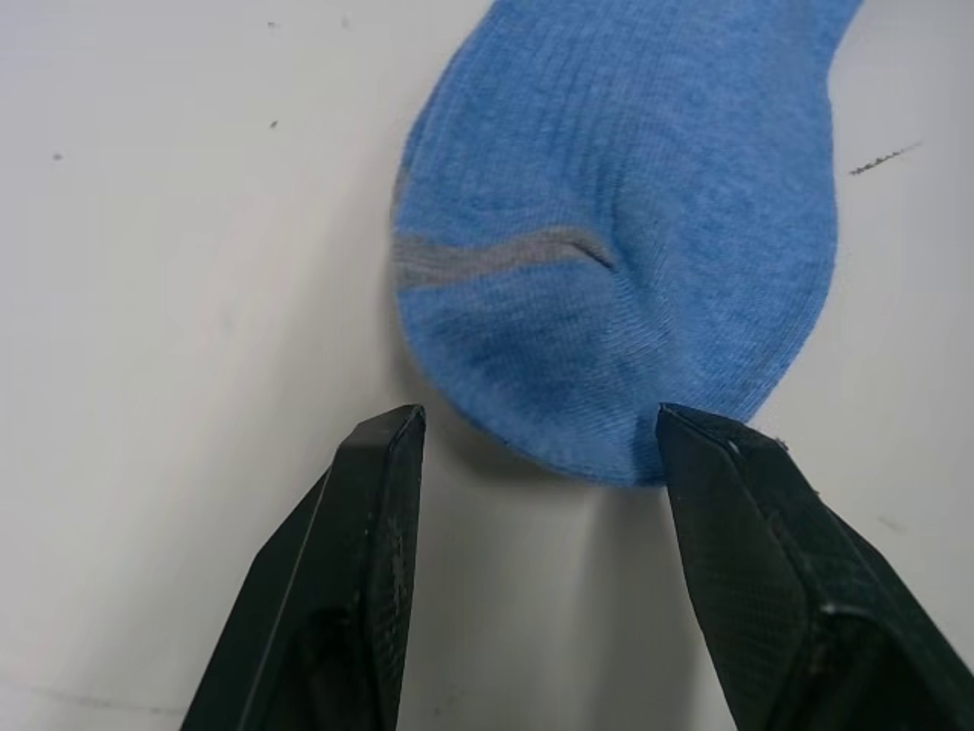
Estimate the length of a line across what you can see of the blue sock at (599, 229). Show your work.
True size: about 8.3 cm
Edge pixels: (396, 211), (833, 251)
Size in the image = sqrt((833 - 396)^2 + (251 - 211)^2) = 439 px
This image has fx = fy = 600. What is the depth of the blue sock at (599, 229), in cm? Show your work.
Distance = focal length * true size / size in the image = 600 * 8.3 / 439 = 11.3 cm
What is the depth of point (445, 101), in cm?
10.8
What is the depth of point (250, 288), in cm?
12.7
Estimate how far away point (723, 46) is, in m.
0.123
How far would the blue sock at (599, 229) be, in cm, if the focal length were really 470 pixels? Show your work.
Distance = focal length * true size / size in the image = 470 * 8.3 / 439 = 8.9 cm
